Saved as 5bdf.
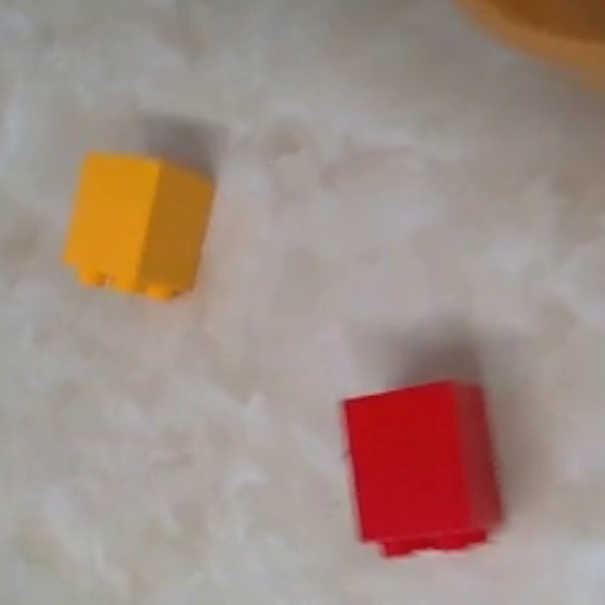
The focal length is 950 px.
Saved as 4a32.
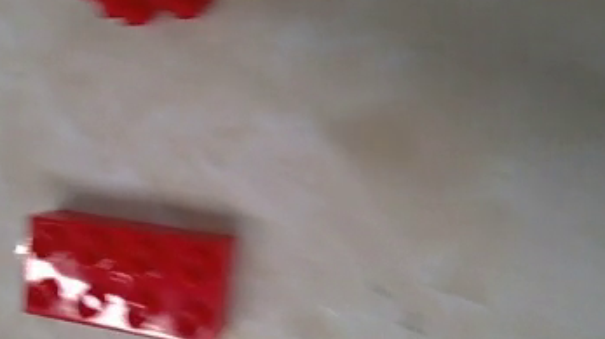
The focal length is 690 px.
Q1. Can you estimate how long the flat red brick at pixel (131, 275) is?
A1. 6.5 cm.

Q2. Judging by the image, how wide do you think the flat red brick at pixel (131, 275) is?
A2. Around 3.3 cm across.

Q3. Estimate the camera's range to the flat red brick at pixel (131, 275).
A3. Around 20.5 cm.

